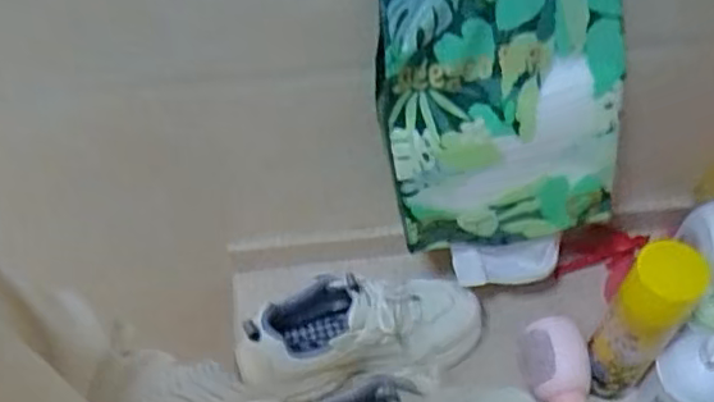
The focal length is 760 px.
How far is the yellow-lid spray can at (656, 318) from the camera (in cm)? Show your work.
Endpoints: (691, 245), (593, 393)
Real size ~ 17.2 cm
Apparent size = sqrt((691 - 593)**2 + (393 - 245)**2) = 178 px
Distance from the camera = focal length * real size / apparent size = 760 * 17.2 / 178 = 73.4 cm
